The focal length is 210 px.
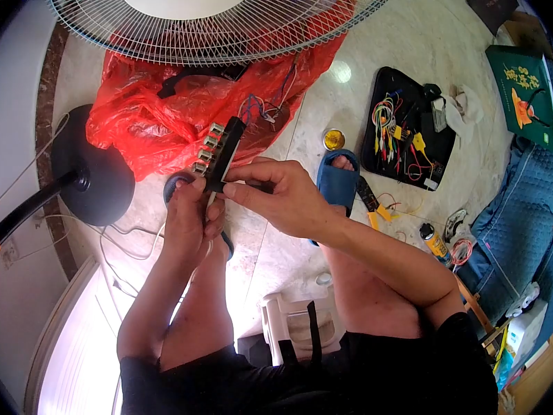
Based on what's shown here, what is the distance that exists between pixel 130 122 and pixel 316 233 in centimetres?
35.2

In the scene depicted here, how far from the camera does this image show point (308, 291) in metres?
0.738

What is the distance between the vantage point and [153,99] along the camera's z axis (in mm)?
251

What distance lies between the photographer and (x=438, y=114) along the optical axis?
1.417 feet

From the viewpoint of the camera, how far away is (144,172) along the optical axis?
347 millimetres

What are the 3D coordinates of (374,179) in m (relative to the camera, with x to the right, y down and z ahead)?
(0.274, -0.079, 0.542)

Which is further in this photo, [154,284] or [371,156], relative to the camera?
[371,156]

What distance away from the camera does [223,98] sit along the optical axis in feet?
0.987

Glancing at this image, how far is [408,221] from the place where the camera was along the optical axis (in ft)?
2.088

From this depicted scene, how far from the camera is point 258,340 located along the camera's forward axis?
868mm

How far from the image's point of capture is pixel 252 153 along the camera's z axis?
41.0 cm

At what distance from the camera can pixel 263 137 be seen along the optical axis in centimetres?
38.5

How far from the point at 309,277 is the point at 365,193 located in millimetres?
341

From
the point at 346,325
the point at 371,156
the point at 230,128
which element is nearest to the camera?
the point at 230,128

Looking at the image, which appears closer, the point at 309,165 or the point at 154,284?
the point at 154,284

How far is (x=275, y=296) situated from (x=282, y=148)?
0.511 meters

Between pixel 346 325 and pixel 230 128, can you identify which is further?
pixel 346 325

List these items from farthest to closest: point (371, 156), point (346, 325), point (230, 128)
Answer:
point (371, 156) > point (346, 325) > point (230, 128)

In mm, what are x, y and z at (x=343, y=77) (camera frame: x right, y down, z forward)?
(159, -306, 412)

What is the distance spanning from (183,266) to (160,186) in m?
0.342

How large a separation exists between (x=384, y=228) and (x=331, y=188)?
0.939 feet

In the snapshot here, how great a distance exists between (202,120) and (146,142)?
12.4cm

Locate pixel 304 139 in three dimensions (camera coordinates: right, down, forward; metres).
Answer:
(0.066, -0.161, 0.482)
